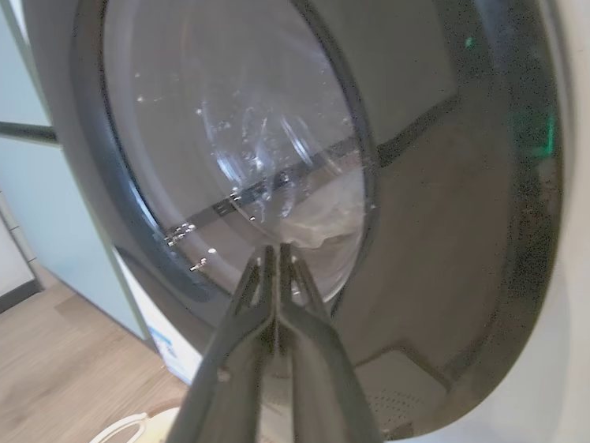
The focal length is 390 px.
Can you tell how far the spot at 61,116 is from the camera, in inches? 15.1 in
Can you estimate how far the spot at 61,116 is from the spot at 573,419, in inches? 18.8 in
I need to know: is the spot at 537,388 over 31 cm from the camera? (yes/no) no
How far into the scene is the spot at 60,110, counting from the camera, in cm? 38.0 cm
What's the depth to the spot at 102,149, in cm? 39.9 cm
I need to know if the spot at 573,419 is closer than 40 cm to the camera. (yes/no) yes
